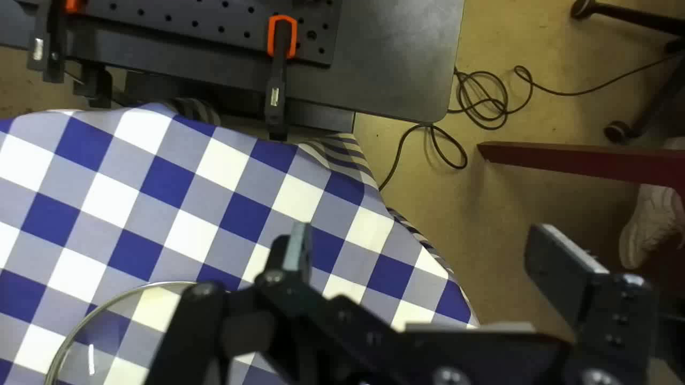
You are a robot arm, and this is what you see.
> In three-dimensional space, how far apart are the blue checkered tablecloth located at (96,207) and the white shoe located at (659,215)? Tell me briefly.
Roughly 138.6cm in a straight line.
